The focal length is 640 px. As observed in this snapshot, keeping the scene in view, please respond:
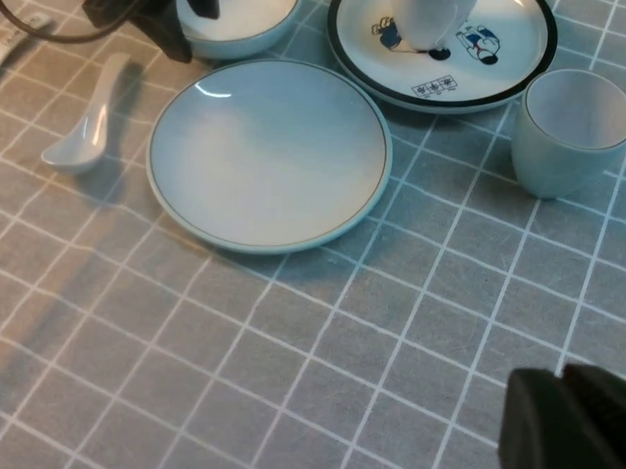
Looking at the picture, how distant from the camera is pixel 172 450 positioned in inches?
15.09

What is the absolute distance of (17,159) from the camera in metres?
0.50

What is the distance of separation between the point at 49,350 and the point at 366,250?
0.721 feet

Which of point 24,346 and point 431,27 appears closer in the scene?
point 24,346

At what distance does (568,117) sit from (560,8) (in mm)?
190

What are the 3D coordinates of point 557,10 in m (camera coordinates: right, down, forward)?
(0.221, -0.202, 0.584)

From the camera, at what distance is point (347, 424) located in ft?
1.28

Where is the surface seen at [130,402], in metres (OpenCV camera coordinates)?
(-0.113, 0.104, 0.398)

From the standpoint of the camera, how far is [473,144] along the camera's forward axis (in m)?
0.50

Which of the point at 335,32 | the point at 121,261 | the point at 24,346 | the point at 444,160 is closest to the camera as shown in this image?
the point at 24,346

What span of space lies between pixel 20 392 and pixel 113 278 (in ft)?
0.30

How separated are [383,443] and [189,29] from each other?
1.229ft

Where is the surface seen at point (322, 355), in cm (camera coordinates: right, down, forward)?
(0.6, 7.8, 41.4)

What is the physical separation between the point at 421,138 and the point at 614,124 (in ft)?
0.46

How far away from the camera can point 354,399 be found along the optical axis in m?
0.40

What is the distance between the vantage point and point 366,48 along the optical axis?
1.807ft

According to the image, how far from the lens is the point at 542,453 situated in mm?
85

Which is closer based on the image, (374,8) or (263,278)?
(263,278)

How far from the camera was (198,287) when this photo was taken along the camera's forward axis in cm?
44.0

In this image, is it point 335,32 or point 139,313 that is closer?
point 139,313

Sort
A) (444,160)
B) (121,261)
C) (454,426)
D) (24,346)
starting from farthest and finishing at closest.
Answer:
(444,160) > (121,261) > (24,346) > (454,426)

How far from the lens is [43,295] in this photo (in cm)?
43.8

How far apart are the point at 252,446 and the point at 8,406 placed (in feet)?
0.50
